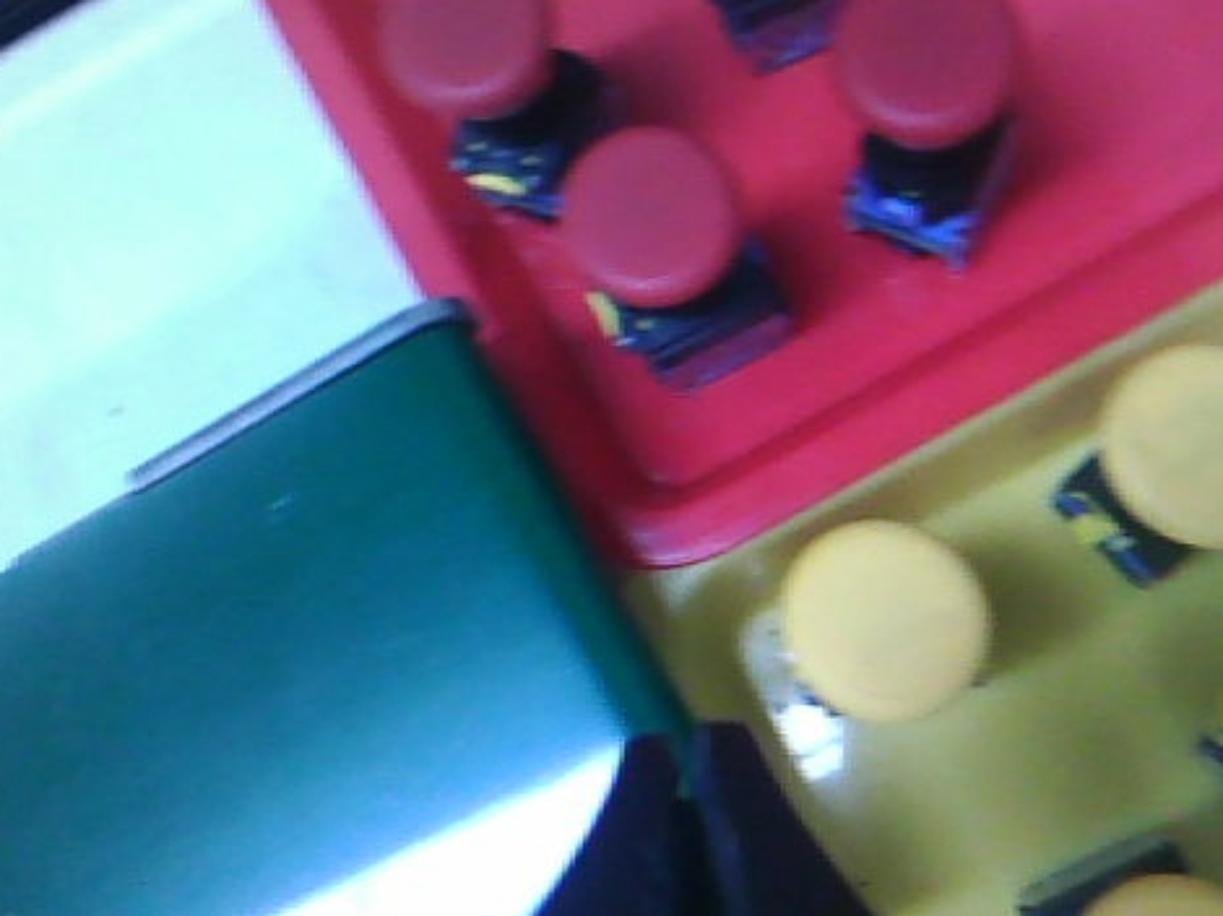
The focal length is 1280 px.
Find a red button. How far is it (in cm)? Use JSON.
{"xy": [930, 32], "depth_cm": 25.4}
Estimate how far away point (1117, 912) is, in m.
0.225
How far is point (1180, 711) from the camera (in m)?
0.299
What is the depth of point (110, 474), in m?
0.355
